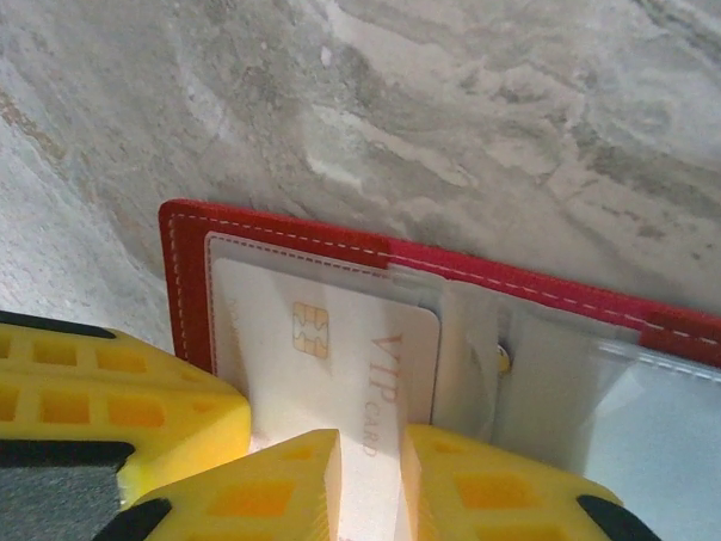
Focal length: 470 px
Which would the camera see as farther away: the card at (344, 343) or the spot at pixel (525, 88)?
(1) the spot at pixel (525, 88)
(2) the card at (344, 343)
2
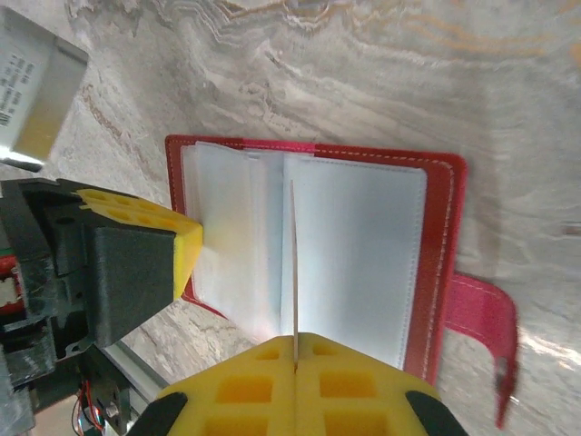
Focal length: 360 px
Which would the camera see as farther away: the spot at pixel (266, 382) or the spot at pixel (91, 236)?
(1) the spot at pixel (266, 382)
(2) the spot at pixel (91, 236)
2
